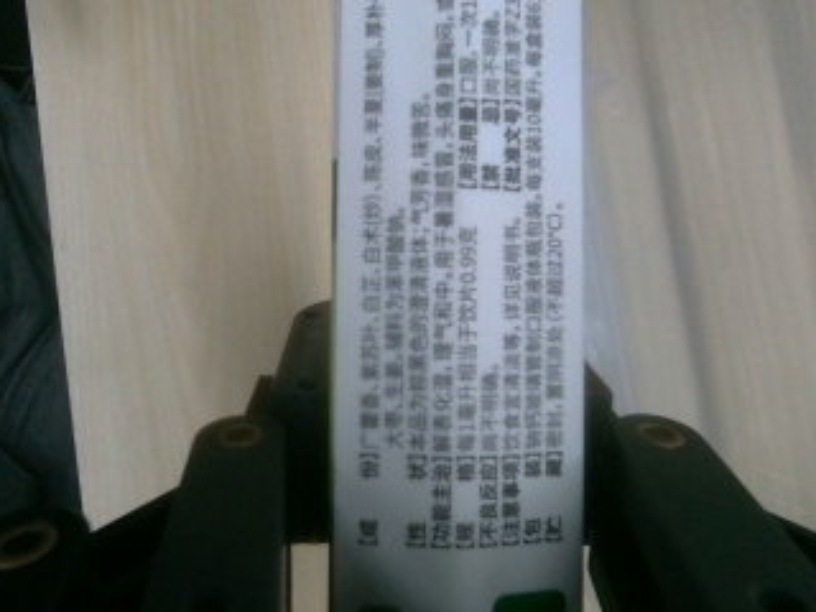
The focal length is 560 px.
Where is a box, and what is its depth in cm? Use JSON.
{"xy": [457, 256], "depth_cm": 6.8}
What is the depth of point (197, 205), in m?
0.27
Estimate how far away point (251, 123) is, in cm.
27.2
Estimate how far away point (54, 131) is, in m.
0.27
